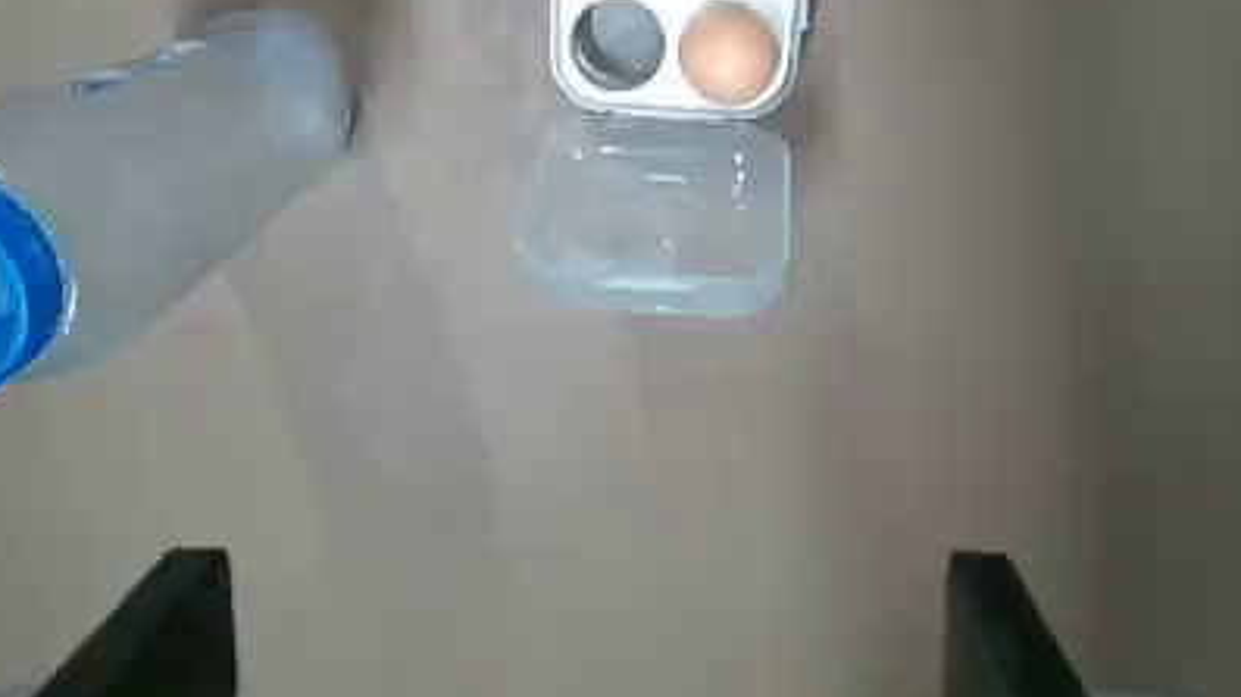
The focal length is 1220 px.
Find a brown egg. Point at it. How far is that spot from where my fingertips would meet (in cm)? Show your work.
Where the fingertips would meet: pixel (597, 570), depth ≈ 15.6 cm
Brown egg: pixel (729, 51), depth ≈ 49.6 cm
Ahead = object depth - fingertip depth = 49.6 - 15.6 = 34.0 cm
Right of the fingertips ≈ 3.6 cm
Down from the fingertips ≈ -10.2 cm
Distance = sqrt(ahead^2 + right^2 + down^2) = sqrt(34.0^2 + 3.6^2 + (-10.2)^2) = 35.7 cm
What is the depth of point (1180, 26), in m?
0.527
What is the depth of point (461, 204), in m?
0.570
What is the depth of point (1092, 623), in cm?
60.2
